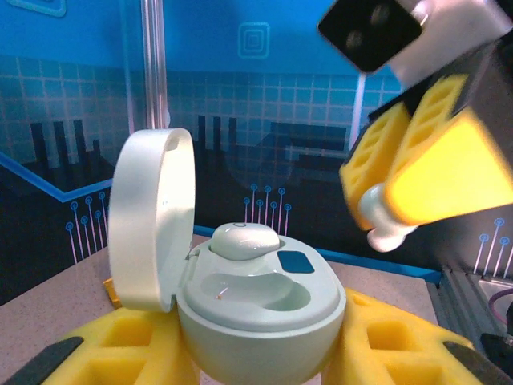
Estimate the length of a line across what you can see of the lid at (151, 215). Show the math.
Physical size ≈ 3.7 cm
Opposite edges: (148, 310), (154, 130)
Apparent size = √((154 - 148)² + (310 - 130)²) = 180 px
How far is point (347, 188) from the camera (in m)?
0.130
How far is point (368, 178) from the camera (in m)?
0.125
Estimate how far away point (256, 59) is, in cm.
70.9
